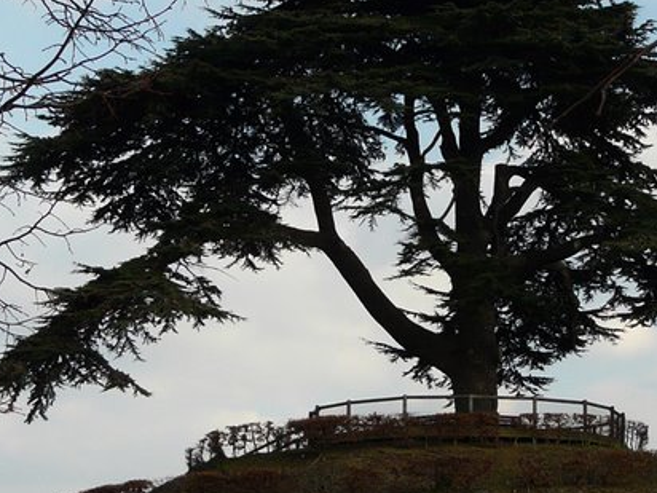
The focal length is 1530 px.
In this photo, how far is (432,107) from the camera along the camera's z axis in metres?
27.9

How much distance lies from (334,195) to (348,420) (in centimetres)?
419

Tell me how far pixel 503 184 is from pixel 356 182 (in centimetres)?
283

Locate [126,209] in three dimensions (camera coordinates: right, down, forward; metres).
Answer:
(-3.64, -0.68, 28.52)

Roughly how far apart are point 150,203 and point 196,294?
3.31m

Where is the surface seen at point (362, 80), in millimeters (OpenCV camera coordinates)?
(594, -2868, 26456)

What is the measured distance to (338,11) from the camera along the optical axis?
28797 mm

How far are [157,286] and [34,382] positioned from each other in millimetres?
2575

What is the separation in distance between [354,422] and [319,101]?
601 centimetres

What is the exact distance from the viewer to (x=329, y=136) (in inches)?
1114

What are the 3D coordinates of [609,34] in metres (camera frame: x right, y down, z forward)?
(4.97, -3.76, 26.63)

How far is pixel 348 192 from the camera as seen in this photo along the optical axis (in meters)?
28.1

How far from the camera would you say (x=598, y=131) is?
2648 centimetres

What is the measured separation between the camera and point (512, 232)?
29.0 metres

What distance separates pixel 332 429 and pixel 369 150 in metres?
5.23

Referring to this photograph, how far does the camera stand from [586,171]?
2648cm

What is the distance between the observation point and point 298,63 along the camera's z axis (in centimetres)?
2804

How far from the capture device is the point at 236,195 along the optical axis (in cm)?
2800
